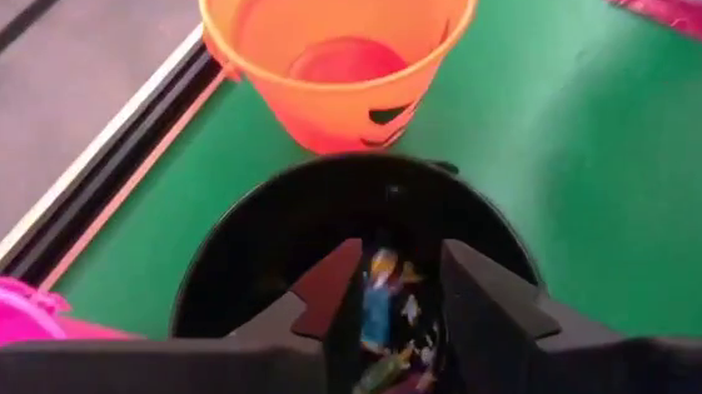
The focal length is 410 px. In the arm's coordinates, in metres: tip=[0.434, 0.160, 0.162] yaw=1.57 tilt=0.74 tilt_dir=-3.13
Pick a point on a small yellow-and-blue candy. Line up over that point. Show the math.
Small yellow-and-blue candy: pixel (381, 289)
Spot straight below the gripper: (391, 314)
Error right in the picture ≈ -0.007 m
Error up in the picture ≈ 0.016 m
Picture right, in the arm's axes = (cos(yaw), sin(yaw)) = (cos(1.57), sin(1.57)) = (0.001, 1.000)
Picture up, in the arm's axes = (-sin(yaw), cos(yaw)) = (-1.000, 0.001)
Move = error right * picture right + error up * picture up = -0.007 * (0.001, 1.000) + 0.016 * (-1.000, 0.001) = (-0.016, -0.007) m
Goal = tip + move = (0.434, 0.160) + (-0.016, -0.007) = (0.418, 0.153) m
Length of the move = sqrt((-0.016)^2 + (-0.007)^2) = 0.017 m
Lined up before moving (within 0.02 m)? 0.017 < 0.02, so yes
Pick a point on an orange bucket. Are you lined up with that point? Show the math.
Orange bucket: pixel (342, 63)
Spot straight below the gripper: (391, 314)
Error right in the picture ≈ -0.035 m
Error up in the picture ≈ 0.192 m
Picture right, in the arm's axes = (cos(yaw), sin(yaw)) = (cos(1.57), sin(1.57)) = (0.001, 1.000)
Picture up, in the arm's axes = (-sin(yaw), cos(yaw)) = (-1.000, 0.001)
Move = error right * picture right + error up * picture up = -0.035 * (0.001, 1.000) + 0.192 * (-1.000, 0.001) = (-0.192, -0.035) m
Goal = tip + move = (0.434, 0.160) + (-0.192, -0.035) = (0.242, 0.125) m
Length of the move = sqrt((-0.192)^2 + (-0.035)^2) = 0.195 m
Lined up (within 0.02 m)? 0.195 >= 0.02, so no
